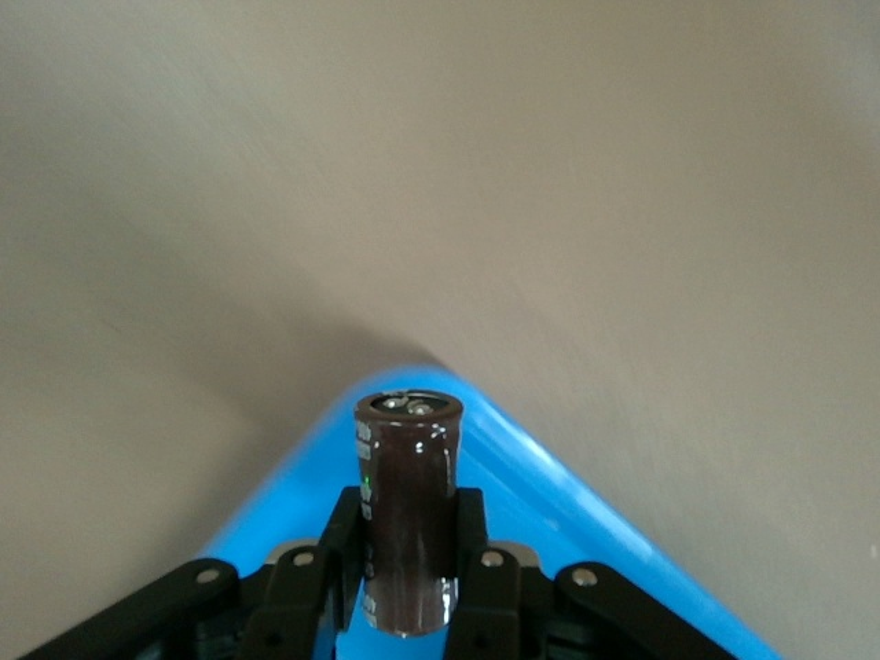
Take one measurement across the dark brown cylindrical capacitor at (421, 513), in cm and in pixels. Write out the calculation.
Real size ≈ 2.5 cm
Opposite edges: (363, 513), (454, 513)
Apparent size = 454 - 363 = 91 px
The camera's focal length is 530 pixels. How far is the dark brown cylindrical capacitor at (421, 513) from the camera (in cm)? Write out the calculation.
Distance = focal length × real size / apparent size = 530 × 2.5 / 91 = 14.6 cm
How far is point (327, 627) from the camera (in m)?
0.103
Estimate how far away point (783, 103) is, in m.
0.227
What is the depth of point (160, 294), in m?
0.208
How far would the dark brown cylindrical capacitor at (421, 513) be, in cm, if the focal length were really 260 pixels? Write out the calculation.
Distance = focal length × real size / apparent size = 260 × 2.5 / 91 = 7.1 cm
